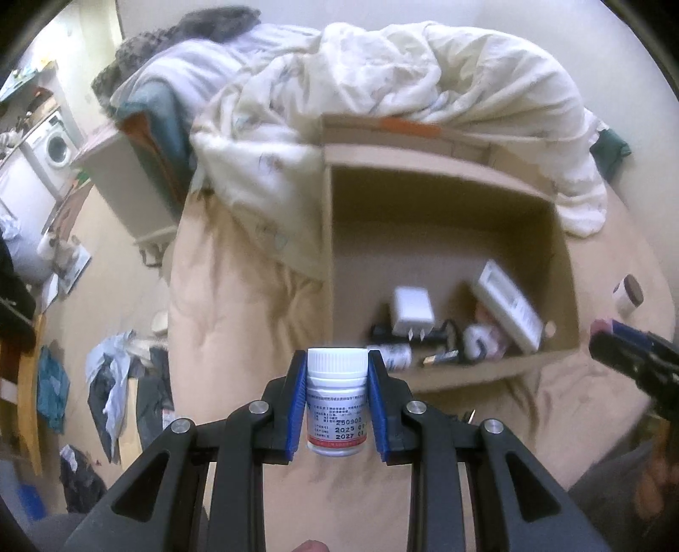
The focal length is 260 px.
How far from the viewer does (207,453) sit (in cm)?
6.3

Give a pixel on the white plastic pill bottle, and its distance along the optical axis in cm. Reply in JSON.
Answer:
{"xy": [336, 404], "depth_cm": 9.7}

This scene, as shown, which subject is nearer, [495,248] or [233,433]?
[233,433]

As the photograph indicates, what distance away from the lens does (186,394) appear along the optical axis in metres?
0.250

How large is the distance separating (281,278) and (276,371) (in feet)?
0.379

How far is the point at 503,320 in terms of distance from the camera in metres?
0.256

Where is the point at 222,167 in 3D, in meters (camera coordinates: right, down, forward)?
(-0.145, -0.153, 0.282)

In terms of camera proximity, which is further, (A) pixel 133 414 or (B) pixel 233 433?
(A) pixel 133 414

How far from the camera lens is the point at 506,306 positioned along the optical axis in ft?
0.818

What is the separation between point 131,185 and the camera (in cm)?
56.7

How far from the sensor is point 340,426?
0.097m

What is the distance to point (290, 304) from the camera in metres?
0.306

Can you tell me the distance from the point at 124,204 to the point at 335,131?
2.488 ft

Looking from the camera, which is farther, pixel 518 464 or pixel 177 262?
pixel 177 262

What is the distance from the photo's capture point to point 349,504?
0.198 metres

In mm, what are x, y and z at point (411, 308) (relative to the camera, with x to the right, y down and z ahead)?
(75, 20, 255)

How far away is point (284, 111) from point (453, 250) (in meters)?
0.326

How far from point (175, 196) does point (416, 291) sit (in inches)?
18.34
